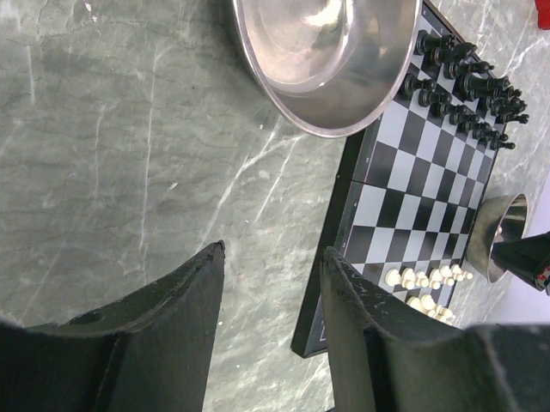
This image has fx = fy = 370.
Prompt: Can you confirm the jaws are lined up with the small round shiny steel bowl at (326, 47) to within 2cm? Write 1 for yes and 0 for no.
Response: 0

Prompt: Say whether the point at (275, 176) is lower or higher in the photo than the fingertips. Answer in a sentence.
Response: The point at (275, 176) is higher in the photo.

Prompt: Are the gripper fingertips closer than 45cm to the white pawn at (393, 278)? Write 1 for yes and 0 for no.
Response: 1

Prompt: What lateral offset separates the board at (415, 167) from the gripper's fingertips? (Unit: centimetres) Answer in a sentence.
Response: The horizontal offset in the image from the tool tip to the board is 11.6cm to the right.

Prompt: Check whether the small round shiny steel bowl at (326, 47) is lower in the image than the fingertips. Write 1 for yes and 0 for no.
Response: 0.

